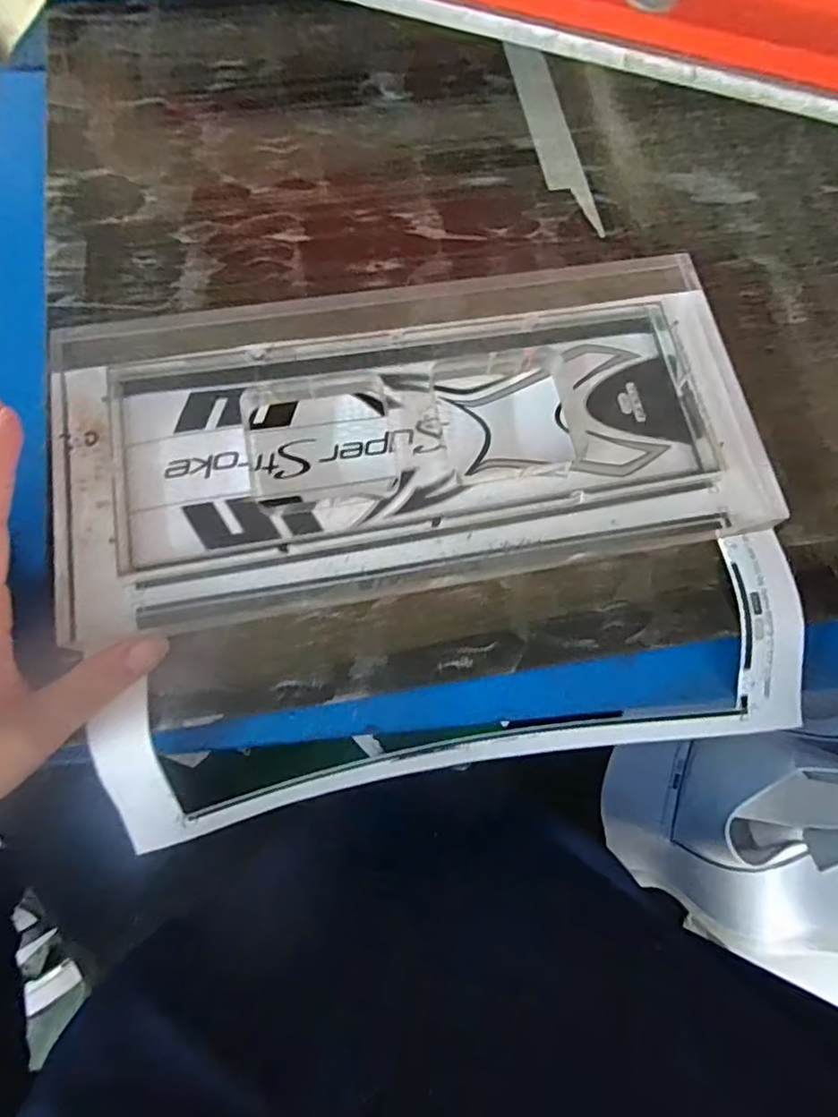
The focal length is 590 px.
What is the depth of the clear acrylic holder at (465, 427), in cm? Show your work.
Edges: (51, 493), (736, 376)
Real size ≈ 33.4 cm
Apparent size = √((736 − 51)² + (493 − 376)²) = 695 px
Depth = focal length × real size ÷ apparent size = 590 × 33.4 ÷ 695 = 28.4 cm
